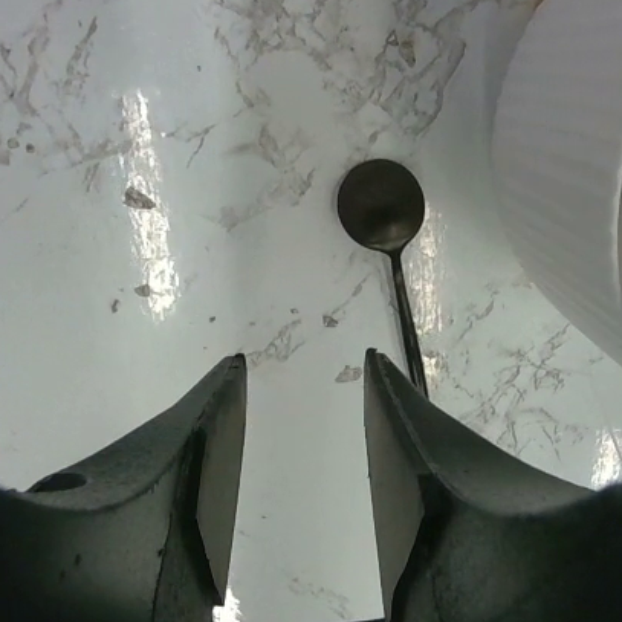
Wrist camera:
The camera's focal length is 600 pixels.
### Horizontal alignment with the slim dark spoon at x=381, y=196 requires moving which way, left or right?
Right

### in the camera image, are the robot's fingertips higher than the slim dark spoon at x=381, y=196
No

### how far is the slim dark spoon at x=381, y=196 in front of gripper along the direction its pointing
Approximately 8 centimetres

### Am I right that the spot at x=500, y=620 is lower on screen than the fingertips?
Yes

